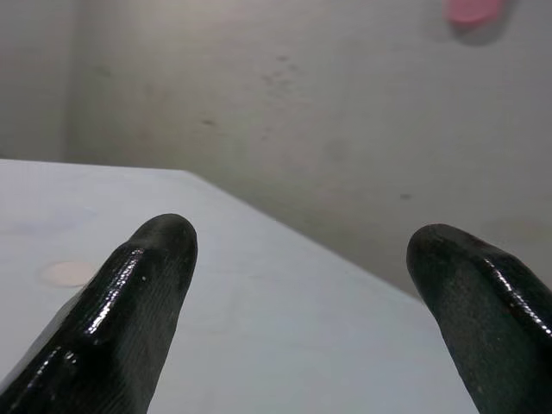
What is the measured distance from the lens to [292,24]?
80.6 centimetres

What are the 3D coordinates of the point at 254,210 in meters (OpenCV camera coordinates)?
(-0.054, 0.012, 0.752)

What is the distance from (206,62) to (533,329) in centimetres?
102.4

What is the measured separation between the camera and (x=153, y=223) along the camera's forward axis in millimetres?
92

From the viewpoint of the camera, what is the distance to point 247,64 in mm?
876

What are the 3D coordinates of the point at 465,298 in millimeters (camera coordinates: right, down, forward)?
(41, 21, 77)

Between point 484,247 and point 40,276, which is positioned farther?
point 40,276

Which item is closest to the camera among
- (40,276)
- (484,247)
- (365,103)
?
(484,247)

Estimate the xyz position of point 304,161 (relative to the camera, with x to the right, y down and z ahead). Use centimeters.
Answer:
(5.7, -10.2, 81.9)

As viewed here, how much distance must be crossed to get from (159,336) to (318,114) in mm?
767

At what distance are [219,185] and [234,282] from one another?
561 mm

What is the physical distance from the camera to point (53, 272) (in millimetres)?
355

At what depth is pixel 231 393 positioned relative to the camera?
10.68 inches

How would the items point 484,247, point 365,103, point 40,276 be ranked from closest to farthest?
point 484,247
point 40,276
point 365,103

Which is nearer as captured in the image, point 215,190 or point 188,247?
point 188,247

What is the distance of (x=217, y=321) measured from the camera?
1.152ft

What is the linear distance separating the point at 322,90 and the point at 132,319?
78.9 centimetres

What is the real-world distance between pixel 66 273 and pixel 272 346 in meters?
0.222

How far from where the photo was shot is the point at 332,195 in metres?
0.799

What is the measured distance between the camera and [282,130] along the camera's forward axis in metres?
0.837

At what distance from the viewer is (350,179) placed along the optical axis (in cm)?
78.4

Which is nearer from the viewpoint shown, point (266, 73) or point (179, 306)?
point (179, 306)

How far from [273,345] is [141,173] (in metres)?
0.585
